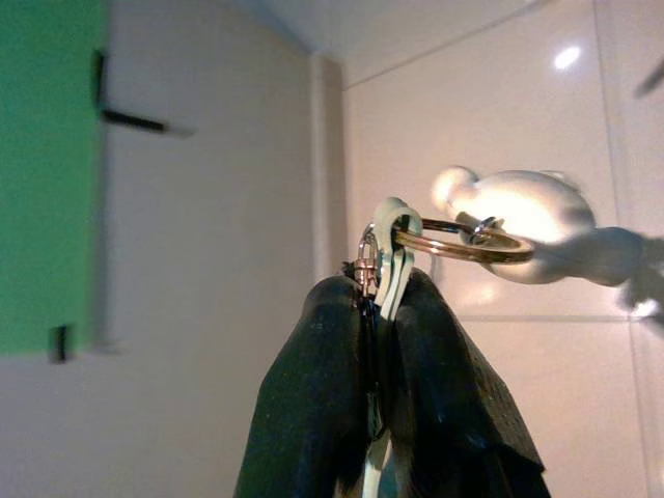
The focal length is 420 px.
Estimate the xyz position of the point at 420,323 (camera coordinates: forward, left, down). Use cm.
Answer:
(7.1, -1.4, 1.3)

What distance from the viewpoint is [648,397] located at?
2.022 ft

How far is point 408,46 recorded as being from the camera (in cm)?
86.9

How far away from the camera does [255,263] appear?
0.772 metres

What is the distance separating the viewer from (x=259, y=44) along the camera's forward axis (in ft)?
2.667

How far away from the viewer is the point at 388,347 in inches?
3.07

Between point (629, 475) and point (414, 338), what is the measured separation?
777 mm

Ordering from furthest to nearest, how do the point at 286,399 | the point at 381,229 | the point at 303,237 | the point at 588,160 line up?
1. the point at 303,237
2. the point at 588,160
3. the point at 381,229
4. the point at 286,399

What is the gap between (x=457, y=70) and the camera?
813 millimetres

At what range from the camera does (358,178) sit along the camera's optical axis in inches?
37.23

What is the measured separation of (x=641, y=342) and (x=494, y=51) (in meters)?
0.559

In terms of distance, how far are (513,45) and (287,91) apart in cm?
43.8

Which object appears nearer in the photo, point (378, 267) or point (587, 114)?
point (378, 267)

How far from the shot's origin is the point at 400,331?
7.3 cm

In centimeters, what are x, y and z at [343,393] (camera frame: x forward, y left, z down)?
(6.1, -0.1, 2.1)

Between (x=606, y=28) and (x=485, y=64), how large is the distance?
194mm

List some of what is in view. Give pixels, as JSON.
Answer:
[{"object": "keys", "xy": [455, 240]}]

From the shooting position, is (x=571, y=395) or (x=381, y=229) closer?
(x=381, y=229)
